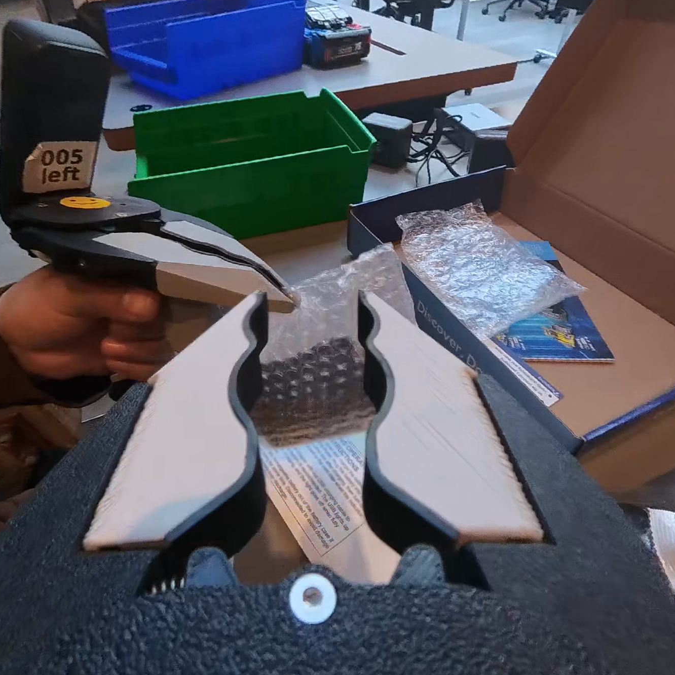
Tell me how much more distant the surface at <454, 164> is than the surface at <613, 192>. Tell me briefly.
That's about 208 millimetres.
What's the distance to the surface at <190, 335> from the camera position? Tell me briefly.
Its depth is about 211 millimetres.
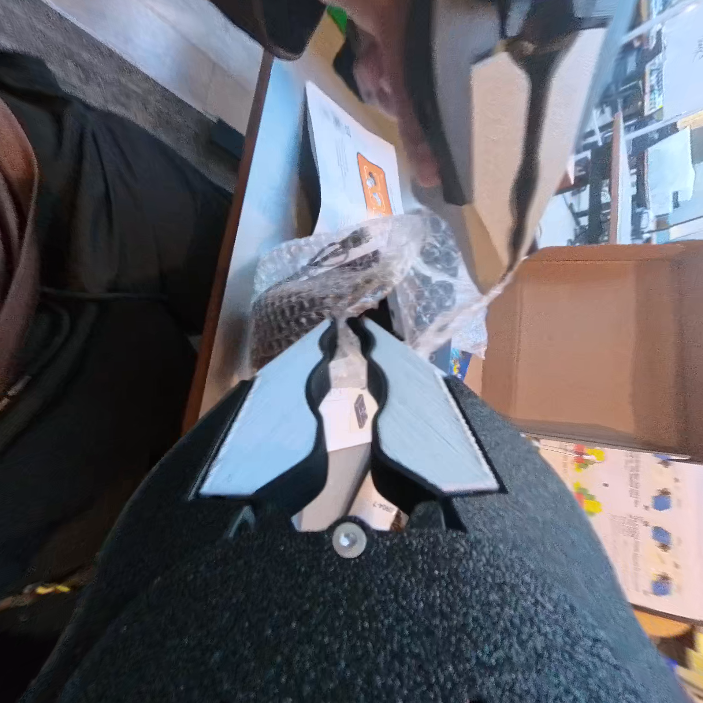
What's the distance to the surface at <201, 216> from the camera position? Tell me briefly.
Its depth is about 325 millimetres.
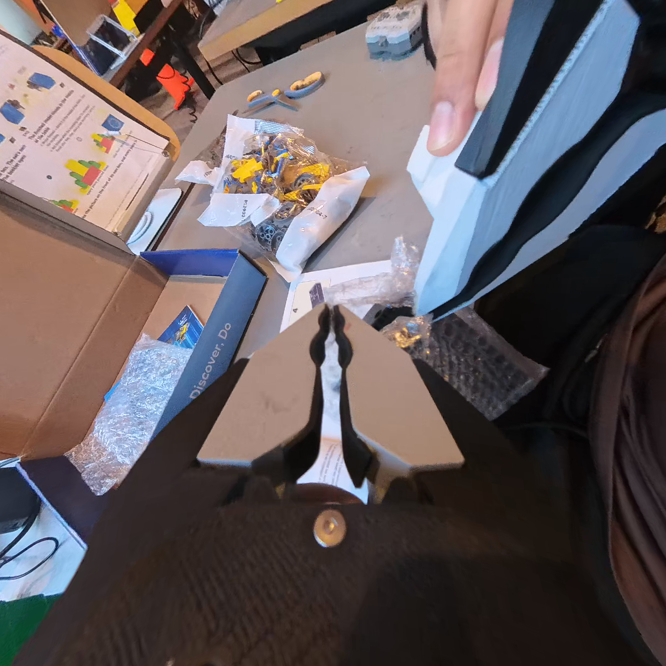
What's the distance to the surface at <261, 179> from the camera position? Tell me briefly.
Its depth is about 368 millimetres.
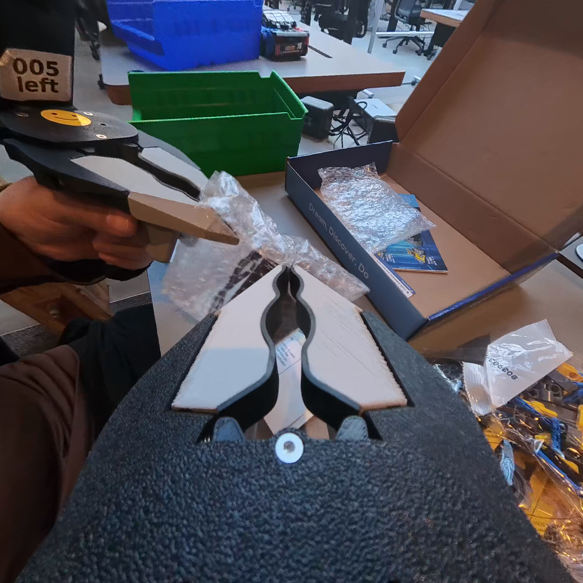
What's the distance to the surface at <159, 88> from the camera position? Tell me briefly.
Its depth is about 472 millimetres.
